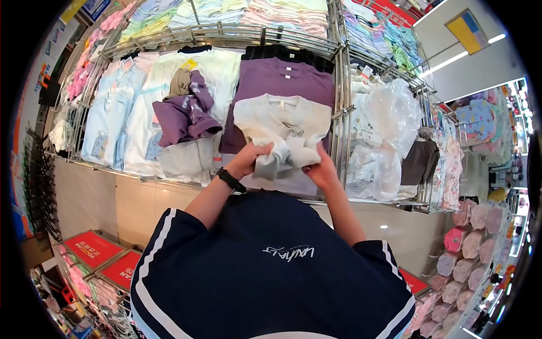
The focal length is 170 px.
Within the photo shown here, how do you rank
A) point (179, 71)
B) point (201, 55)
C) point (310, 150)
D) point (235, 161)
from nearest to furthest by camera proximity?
point (235, 161)
point (310, 150)
point (179, 71)
point (201, 55)

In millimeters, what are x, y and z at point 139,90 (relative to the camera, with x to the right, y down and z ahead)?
(-733, -437, 618)

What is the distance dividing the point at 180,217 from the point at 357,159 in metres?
0.659

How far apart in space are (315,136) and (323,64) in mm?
439

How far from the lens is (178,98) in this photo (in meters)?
0.536

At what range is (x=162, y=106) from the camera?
49.3 cm

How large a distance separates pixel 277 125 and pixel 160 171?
0.548 m

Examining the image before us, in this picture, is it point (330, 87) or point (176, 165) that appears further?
point (330, 87)

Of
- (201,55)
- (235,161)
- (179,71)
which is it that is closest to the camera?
(235,161)

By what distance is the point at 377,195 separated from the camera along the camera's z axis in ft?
2.310

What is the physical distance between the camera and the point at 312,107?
2.308 feet

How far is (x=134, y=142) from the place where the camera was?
2.016ft

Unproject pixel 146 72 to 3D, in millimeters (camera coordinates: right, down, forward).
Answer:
(-721, -550, 626)

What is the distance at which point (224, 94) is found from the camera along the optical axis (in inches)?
26.70

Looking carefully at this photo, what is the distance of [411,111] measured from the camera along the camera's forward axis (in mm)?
626

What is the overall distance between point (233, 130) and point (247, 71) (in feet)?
0.962

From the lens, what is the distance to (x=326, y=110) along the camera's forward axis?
0.690 metres

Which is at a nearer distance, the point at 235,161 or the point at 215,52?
the point at 235,161

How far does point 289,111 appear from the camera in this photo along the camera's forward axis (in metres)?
0.707

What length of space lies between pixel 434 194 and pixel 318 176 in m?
0.994

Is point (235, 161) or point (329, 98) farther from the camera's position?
point (329, 98)

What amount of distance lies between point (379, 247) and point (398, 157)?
49.6cm

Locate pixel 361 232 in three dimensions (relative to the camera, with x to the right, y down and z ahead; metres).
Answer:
(0.234, 0.165, 0.419)
